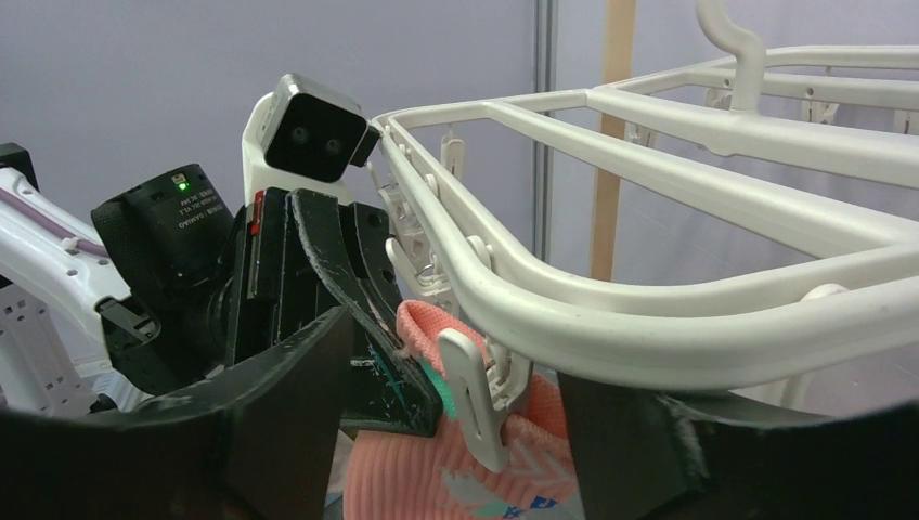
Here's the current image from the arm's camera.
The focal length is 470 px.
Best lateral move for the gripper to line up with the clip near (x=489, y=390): right.
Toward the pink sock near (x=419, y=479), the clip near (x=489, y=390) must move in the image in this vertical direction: down.
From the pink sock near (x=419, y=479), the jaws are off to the right as seen in the photo.
